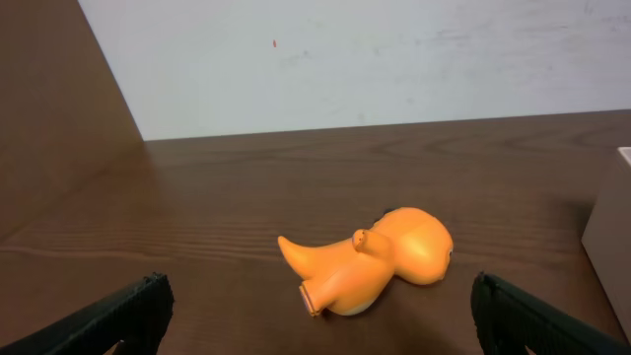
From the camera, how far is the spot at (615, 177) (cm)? ~24.6 cm
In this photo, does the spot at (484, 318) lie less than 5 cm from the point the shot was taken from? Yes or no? no
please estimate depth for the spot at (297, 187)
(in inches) ~18.1 in
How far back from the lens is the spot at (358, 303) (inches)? ~9.7 in
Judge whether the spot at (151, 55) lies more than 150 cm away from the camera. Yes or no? no
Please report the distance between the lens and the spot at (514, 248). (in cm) ~31.0 cm
